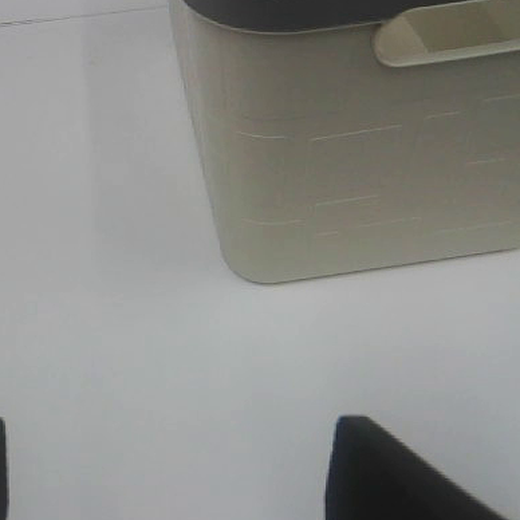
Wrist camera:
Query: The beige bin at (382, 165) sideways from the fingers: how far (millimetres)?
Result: right 120 mm
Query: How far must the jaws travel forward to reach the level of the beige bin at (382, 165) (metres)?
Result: 0.253 m
